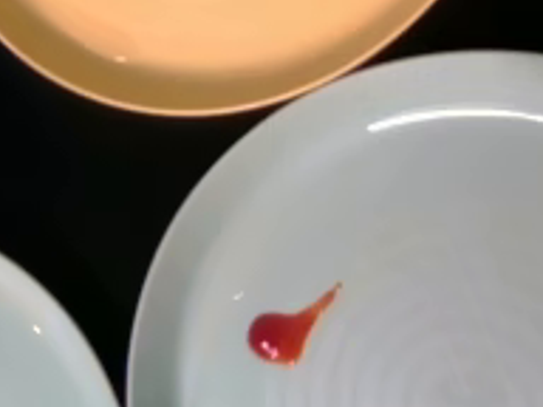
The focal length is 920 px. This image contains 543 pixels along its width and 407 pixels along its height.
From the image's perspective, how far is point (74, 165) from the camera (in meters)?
0.296

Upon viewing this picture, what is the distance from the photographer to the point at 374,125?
0.259 m

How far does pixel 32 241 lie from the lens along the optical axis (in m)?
0.299

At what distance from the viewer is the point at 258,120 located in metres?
0.283

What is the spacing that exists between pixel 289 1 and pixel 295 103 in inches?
1.38

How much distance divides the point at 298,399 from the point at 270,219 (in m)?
0.052

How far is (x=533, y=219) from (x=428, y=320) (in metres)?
0.038

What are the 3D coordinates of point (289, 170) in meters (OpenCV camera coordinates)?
(0.004, -0.009, 0.264)

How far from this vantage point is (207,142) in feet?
0.941

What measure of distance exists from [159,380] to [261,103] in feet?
0.283

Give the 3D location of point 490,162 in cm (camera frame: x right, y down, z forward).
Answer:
(5.5, -1.1, 25.4)

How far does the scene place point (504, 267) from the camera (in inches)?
10.10

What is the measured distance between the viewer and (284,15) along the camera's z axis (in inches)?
10.75

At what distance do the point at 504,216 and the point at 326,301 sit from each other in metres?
0.052

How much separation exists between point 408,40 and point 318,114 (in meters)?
0.036

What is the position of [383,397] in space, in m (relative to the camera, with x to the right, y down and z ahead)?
(0.029, 0.053, 0.266)

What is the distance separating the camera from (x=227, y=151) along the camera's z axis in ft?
0.861

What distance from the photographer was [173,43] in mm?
283
